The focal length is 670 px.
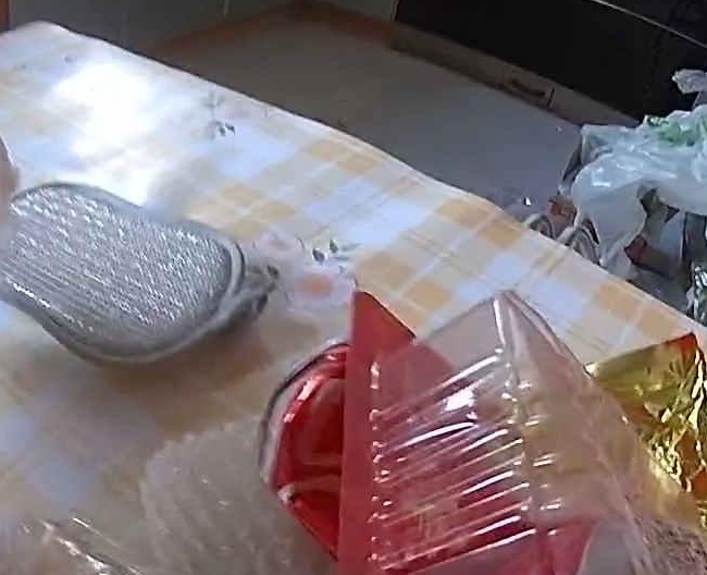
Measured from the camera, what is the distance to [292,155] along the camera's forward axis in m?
0.426

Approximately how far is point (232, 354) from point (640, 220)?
32.04 inches

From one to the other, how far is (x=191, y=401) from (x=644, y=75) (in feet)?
5.415

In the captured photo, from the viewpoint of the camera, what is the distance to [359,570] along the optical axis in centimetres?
11.4

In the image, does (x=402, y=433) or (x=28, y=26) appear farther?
(x=28, y=26)

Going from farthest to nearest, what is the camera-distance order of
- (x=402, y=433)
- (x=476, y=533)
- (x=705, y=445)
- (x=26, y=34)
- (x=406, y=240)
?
(x=26, y=34) > (x=406, y=240) > (x=705, y=445) > (x=402, y=433) > (x=476, y=533)

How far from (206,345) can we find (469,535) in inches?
7.78

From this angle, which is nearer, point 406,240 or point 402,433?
point 402,433

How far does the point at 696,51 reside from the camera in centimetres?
145.5

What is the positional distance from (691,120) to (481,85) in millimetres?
888

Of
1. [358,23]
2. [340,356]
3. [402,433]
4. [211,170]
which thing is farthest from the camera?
[358,23]

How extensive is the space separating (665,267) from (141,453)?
3.000 ft

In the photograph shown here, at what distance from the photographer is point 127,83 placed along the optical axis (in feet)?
1.633

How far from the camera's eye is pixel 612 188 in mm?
924

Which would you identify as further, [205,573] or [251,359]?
[251,359]

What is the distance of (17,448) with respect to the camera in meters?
0.241

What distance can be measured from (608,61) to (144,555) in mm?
1728

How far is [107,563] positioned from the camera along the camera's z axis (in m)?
0.209

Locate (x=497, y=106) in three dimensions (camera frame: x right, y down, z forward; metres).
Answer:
(0.363, -0.496, 1.737)

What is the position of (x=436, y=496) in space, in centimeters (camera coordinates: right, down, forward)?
(1.5, 3.9, 12.2)

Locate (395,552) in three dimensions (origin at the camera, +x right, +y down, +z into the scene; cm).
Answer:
(0.7, 4.8, 11.7)

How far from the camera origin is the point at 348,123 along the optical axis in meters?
1.521

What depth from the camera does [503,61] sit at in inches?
70.97
